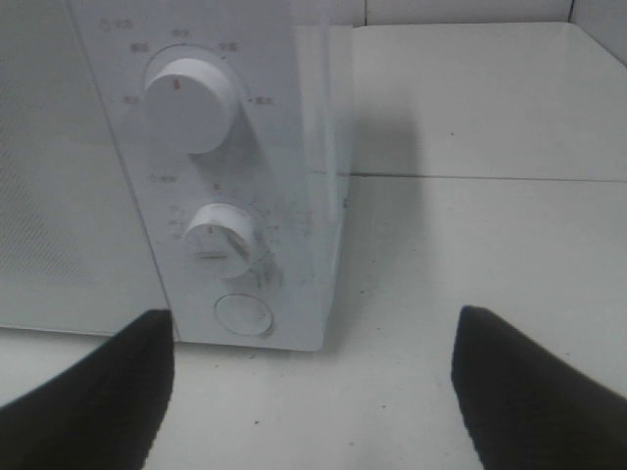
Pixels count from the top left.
**displacement to the white box-shaped microwave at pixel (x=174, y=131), fingertip origin, gripper axes**
57 mm left; 31 mm up; 108 mm forward.

